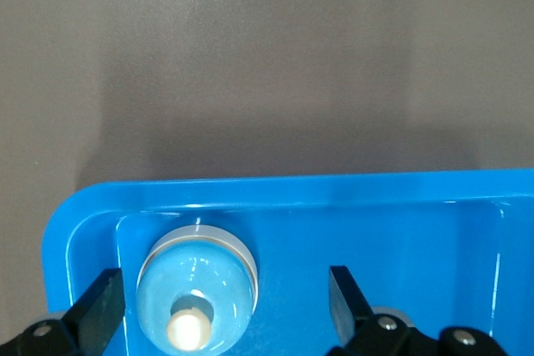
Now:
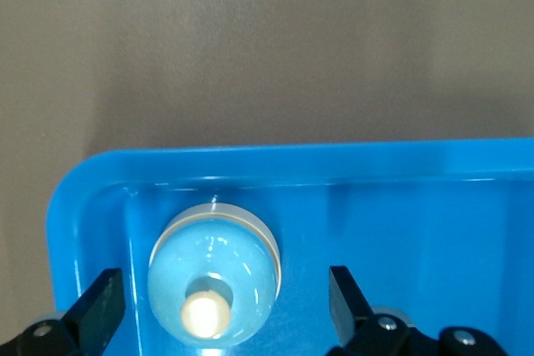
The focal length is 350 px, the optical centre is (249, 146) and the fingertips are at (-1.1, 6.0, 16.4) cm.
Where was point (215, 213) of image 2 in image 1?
[198, 236]
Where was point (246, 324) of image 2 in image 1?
[226, 336]
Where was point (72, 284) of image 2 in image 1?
[65, 298]
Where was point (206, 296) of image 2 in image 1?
[189, 314]
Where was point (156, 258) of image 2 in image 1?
[144, 277]
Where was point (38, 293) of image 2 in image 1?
[31, 310]
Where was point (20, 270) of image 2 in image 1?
[13, 286]
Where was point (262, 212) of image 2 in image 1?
[241, 233]
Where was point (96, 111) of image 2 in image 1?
[87, 141]
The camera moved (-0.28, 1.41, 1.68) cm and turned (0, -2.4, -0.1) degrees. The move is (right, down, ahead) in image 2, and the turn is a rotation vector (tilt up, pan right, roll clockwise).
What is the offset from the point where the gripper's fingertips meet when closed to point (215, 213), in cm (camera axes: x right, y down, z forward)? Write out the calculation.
Match in image 1: (198, 236)
Lens distortion: small
With the camera's turn undone = (198, 236) rotated by (0, 2.4, 0.1) degrees = (213, 235)
Disparity in y = 235 − 213 = 22 px
Pixels from centre = 235 − 146 = 89 px
Depth = (focal length × move down − pixels from centre × move ahead) / disparity = (350 × 1.41 − 89 × 1.68) / 22 = (493.5 − 149.52) / 22 = 343.98 / 22 = 15.6 cm
Right of the camera = (x − centre x) × depth / focal length = (215 − 249) × 15.6 / 350 = -1.5 cm
Down from the camera = (y − centre y) × depth / focal length = (213 − 146) × 15.6 / 350 = 3.0 cm
From the fingertips = (right, down, depth) − fingertips = (-1.5, 3.0, 15.6) − (-1.1, 6.0, 16.4) = (-0.4, -3.0, -0.8) cm
If I closed now, would that point be between the fingertips? no
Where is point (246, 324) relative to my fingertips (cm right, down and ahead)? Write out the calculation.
Match in image 1: (226, 336)
Lens distortion: small
With the camera's turn undone = (226, 336) rotated by (0, 2.4, 0.1) degrees = (240, 336)
Disparity in y = 336 − 324 = 12 px
Pixels from centre = 336 − 146 = 190 px
Depth = (focal length × move down − pixels from centre × move ahead) / disparity = (350 × 1.41 − 190 × 1.68) / 12 = (493.5 − 319.2) / 12 = 174.3 / 12 = 14.5 cm
Right of the camera = (x − centre x) × depth / focal length = (246 − 249) × 14.5 / 350 = -0.1 cm
Down from the camera = (y − centre y) × depth / focal length = (324 − 146) × 14.5 / 350 = 7.4 cm
From the fingertips = (right, down, depth) − fingertips = (-0.1, 7.4, 14.5) − (-1.1, 6.0, 16.4) = (1.0, 1.4, -1.9) cm
If I closed now, would that point be between the fingertips? maybe
